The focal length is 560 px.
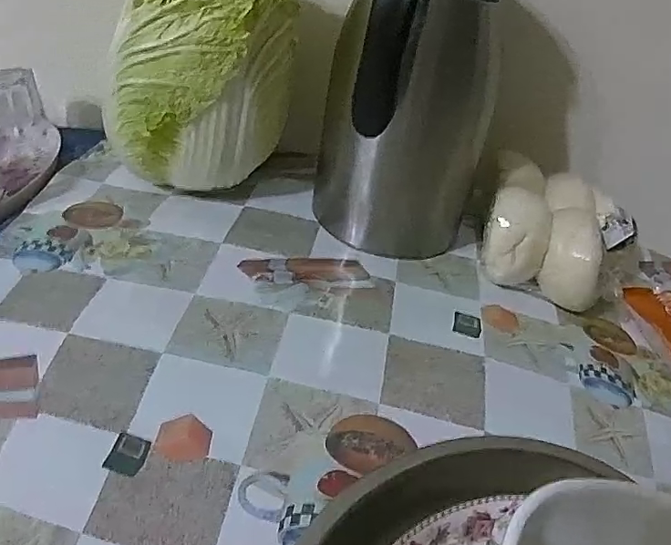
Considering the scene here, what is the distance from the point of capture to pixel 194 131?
1.341 feet

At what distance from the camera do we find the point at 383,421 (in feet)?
1.02

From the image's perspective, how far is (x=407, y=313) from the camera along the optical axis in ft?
1.27

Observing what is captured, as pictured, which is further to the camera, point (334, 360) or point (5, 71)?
point (5, 71)

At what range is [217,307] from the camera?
1.195 feet

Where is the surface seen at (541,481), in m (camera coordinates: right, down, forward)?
(0.099, 0.092, 0.238)

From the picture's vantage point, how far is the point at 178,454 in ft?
0.89

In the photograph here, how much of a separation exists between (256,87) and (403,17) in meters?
0.14

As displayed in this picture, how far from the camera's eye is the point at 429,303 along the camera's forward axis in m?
0.40

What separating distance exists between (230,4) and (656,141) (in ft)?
1.32

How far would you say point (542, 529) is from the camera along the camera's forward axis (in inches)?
5.88

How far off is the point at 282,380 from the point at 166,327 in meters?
0.08

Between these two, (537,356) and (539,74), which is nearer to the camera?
(537,356)

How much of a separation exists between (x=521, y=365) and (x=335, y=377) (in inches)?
5.29

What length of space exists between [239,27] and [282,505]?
12.17 inches

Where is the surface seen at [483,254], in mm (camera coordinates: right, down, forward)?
(114, -18, 425)

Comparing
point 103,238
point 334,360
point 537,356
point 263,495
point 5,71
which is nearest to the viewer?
point 263,495

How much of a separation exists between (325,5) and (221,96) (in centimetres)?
15.7

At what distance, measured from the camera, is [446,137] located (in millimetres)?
398

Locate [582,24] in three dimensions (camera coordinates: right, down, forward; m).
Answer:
(0.221, -0.239, 0.441)

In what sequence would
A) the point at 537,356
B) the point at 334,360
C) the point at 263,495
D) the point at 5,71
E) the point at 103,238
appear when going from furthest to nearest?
the point at 5,71
the point at 103,238
the point at 537,356
the point at 334,360
the point at 263,495

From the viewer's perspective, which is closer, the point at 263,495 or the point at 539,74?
the point at 263,495

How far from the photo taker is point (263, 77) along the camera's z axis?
0.40 m
